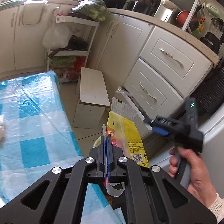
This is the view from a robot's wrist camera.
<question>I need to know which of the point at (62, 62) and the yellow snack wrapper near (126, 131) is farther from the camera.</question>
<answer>point at (62, 62)</answer>
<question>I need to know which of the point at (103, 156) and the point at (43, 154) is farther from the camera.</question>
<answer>point at (43, 154)</answer>
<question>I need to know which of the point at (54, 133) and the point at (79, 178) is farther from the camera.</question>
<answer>point at (54, 133)</answer>
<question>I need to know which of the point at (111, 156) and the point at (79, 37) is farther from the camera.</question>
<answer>point at (79, 37)</answer>
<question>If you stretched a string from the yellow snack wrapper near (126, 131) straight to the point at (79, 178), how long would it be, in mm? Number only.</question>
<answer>123</answer>
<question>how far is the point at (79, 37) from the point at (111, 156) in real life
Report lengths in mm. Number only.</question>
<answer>1026</answer>
